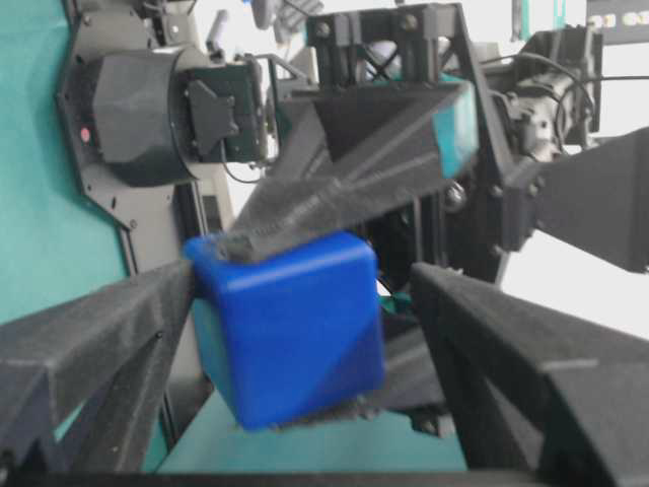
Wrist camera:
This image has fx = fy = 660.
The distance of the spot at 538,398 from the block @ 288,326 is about 0.075 m.
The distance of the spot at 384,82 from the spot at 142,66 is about 0.375 m.
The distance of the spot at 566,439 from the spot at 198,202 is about 0.666 m.
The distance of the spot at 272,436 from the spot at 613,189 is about 0.540 m.
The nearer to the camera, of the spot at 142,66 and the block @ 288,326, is the block @ 288,326.
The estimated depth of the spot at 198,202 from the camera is 0.723 m.
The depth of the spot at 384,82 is 0.222 m.
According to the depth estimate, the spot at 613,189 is 0.236 m from the camera.
